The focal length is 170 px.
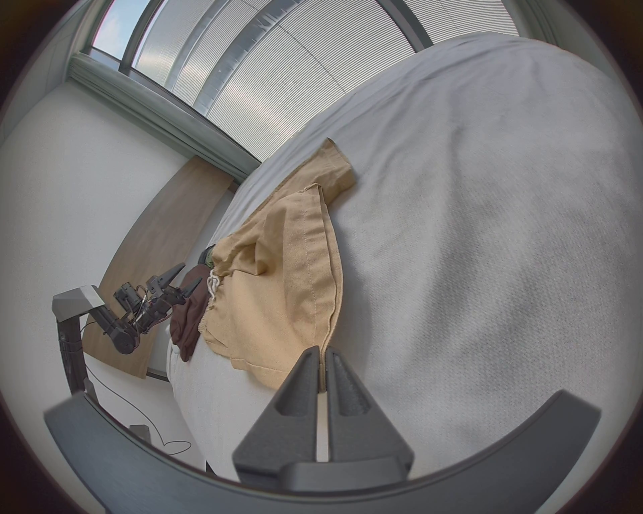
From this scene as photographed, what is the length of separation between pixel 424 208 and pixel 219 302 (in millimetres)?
421

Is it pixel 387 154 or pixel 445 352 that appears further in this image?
pixel 387 154

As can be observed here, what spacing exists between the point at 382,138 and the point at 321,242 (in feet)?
0.72

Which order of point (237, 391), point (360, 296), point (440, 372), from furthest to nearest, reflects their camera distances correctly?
point (237, 391)
point (360, 296)
point (440, 372)

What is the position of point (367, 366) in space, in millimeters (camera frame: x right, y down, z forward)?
(34, 79, 111)

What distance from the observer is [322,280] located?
12.7 cm

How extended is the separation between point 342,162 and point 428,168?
145 millimetres

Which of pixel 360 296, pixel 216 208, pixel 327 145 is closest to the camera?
pixel 360 296

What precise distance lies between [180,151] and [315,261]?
1.67 m

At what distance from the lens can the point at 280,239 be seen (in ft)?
0.64

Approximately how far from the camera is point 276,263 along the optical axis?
0.22m

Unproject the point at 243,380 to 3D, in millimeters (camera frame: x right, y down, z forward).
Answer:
(-107, 171, 197)

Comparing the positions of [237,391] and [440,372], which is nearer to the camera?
[440,372]

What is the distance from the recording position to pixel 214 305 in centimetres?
36.0

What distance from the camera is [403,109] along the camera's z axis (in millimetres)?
239

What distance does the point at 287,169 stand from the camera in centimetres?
51.5

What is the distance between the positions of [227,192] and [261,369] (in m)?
1.44

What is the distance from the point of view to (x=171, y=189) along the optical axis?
903mm

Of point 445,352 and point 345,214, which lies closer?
point 445,352

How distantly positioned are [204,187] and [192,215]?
0.26 m

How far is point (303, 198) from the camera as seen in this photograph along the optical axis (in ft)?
0.59

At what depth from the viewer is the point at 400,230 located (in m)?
0.14

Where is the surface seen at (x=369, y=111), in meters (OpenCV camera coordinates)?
(0.119, -0.354, 0.334)
